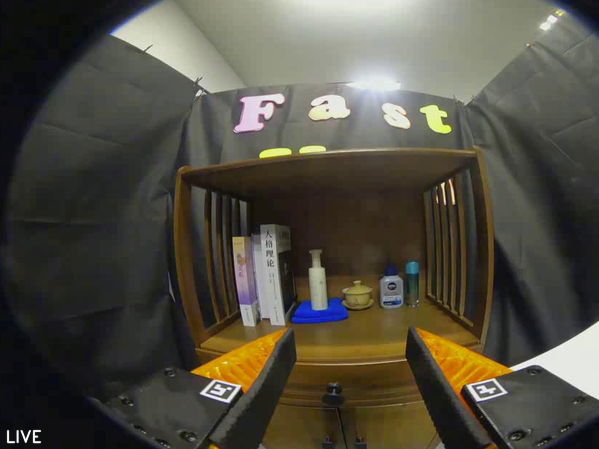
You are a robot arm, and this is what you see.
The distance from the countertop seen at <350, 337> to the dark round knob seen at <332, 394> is 15.0 centimetres.
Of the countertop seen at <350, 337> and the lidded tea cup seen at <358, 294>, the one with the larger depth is the lidded tea cup.
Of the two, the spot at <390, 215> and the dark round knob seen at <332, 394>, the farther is the spot at <390, 215>.
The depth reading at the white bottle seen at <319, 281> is 58.3 centimetres.
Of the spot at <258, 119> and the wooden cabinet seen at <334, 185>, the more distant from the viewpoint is the spot at <258, 119>.
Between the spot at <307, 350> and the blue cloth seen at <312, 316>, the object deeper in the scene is the blue cloth seen at <312, 316>.
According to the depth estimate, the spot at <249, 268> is 52.5 centimetres from the camera.
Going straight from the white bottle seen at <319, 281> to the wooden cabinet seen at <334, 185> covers 27.6 centimetres.
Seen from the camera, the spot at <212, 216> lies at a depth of 55.1 centimetres.
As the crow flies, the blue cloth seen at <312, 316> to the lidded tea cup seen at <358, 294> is 13.9 centimetres.
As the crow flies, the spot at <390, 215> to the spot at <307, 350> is 48.3 centimetres.
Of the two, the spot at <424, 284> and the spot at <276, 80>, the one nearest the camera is the spot at <424, 284>.
